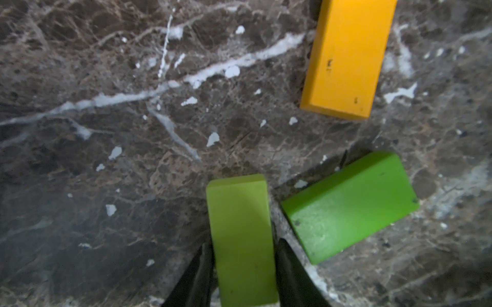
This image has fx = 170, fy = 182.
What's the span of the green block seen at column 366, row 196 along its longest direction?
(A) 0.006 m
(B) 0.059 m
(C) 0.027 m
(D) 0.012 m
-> B
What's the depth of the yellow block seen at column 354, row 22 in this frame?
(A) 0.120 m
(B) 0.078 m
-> B
